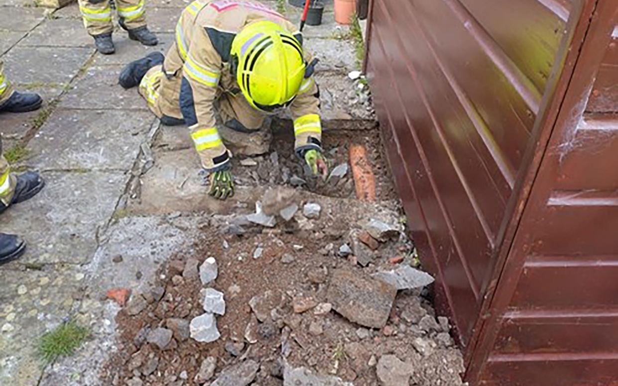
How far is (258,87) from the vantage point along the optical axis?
2.86 metres

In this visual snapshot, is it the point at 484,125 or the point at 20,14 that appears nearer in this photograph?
the point at 484,125

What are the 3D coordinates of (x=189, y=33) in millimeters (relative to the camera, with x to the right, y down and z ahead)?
(-756, -1009, 3361)

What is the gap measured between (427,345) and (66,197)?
237 centimetres

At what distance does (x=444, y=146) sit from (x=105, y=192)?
7.05 ft

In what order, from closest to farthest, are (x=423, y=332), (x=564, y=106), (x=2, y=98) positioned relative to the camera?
(x=564, y=106)
(x=423, y=332)
(x=2, y=98)

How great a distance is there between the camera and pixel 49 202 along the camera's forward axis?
3.28 metres

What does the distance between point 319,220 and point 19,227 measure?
1.74 m

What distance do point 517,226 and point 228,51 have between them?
200 cm

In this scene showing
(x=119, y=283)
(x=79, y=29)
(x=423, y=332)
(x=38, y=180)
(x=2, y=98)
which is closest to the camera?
(x=423, y=332)

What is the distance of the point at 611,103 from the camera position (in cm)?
150

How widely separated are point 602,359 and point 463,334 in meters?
0.60

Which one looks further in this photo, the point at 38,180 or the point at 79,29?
the point at 79,29

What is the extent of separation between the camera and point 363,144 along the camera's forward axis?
4039 millimetres

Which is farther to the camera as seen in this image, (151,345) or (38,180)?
(38,180)

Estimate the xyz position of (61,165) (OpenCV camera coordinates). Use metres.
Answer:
(-1.67, -0.19, 3.60)

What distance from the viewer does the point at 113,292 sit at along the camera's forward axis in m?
2.68

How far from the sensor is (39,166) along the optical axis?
359 cm

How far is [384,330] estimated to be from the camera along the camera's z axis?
2275 mm

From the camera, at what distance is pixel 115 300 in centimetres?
264

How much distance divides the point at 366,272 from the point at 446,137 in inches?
29.2

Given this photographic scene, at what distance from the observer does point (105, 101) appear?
433cm

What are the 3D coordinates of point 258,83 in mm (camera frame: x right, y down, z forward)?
(-269, -585, 2844)
